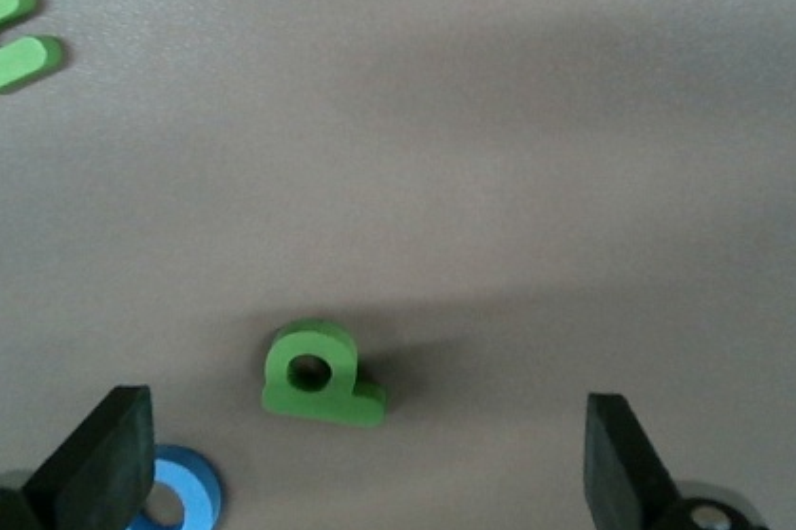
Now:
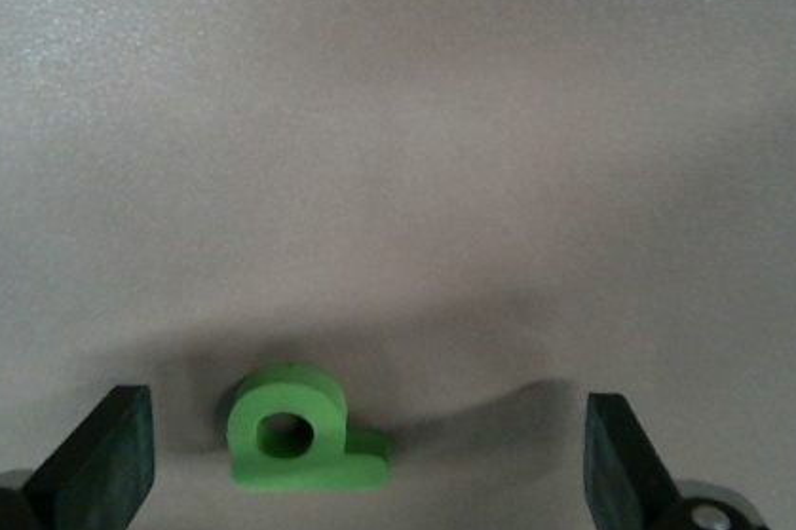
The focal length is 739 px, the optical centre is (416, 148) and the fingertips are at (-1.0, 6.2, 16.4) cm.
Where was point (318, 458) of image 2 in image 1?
[331, 395]
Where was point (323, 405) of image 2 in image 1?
[342, 353]
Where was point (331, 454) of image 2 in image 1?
[341, 394]
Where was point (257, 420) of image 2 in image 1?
[290, 358]
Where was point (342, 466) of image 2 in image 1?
[349, 404]
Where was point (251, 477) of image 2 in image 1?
[278, 403]
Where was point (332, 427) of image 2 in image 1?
[346, 372]
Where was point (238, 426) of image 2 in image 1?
[274, 360]
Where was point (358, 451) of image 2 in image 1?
[362, 394]
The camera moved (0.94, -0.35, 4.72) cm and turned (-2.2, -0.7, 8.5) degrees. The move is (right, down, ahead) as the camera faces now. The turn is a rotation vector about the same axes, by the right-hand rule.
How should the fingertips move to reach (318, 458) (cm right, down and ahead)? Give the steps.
Same point in image 1: (331, 395)
Lens distortion: small
Without the rotation = (331, 395) rotated by (2.2, 0.7, -8.5) degrees = (376, 373)
Disparity in y = 373 - 458 = -85 px
Pixels from centre = 373 - 148 = 225 px
Depth = (focal length · move down - pixels from centre · move ahead) / disparity = (739 · (-0.35) - 225 · 4.72) / (-85) = (-258.65 - 1062) / (-85) = -1320.65 / (-85) = 15.5 cm
Right of the camera = (x - centre x) · depth / focal length = (318 - 416) · 15.5 / 739 = -2.1 cm
Down from the camera = (y - centre y) · depth / focal length = (458 - 148) · 15.5 / 739 = 6.5 cm
From the fingertips = (right, down, depth) - fingertips = (-2.1, 6.5, 15.5) - (-1.0, 6.2, 16.4) = (-1.1, 0.3, -0.9) cm
Between the fingers? yes
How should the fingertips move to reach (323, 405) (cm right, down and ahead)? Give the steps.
Same point in image 1: (342, 353)
Lens distortion: small
Without the rotation = (342, 353) rotated by (2.2, 0.7, -8.5) degrees = (380, 331)
Disparity in y = 331 - 405 = -74 px
Pixels from centre = 331 - 148 = 183 px
Depth = (focal length · move down - pixels from centre · move ahead) / disparity = (739 · (-0.35) - 183 · 4.72) / (-74) = (-258.65 - 863.76) / (-74) = -1122.41 / (-74) = 15.2 cm
Right of the camera = (x - centre x) · depth / focal length = (323 - 416) · 15.2 / 739 = -1.9 cm
Down from the camera = (y - centre y) · depth / focal length = (405 - 148) · 15.2 / 739 = 5.3 cm
From the fingertips = (right, down, depth) - fingertips = (-1.9, 5.3, 15.2) - (-1.0, 6.2, 16.4) = (-0.9, -0.9, -1.2) cm
Between the fingers? maybe
